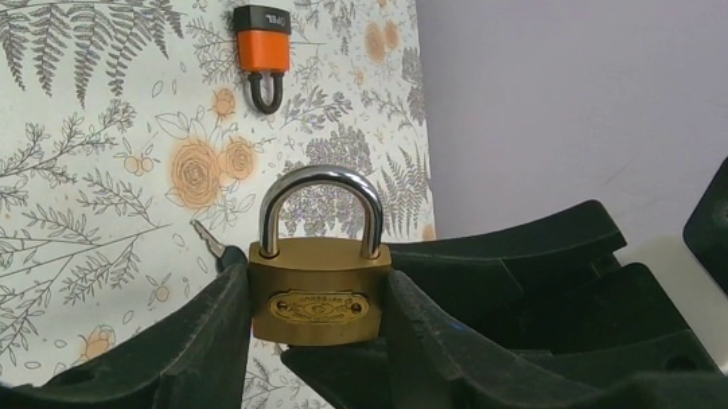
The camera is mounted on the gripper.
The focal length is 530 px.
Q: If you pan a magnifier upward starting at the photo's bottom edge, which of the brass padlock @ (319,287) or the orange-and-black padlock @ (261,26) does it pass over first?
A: the brass padlock
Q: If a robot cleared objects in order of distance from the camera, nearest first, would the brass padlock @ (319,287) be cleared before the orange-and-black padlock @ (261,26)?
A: yes
